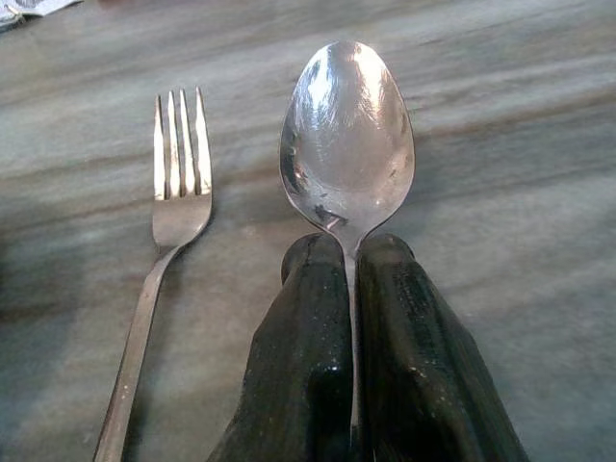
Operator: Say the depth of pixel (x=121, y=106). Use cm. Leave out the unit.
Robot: 21
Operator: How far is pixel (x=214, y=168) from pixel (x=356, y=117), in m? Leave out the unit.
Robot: 0.06
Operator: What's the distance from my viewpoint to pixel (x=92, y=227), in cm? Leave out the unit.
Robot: 14
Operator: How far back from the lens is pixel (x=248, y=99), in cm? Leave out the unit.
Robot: 19
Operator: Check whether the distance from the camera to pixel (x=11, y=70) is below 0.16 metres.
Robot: no
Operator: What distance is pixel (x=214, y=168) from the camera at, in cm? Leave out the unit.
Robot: 15
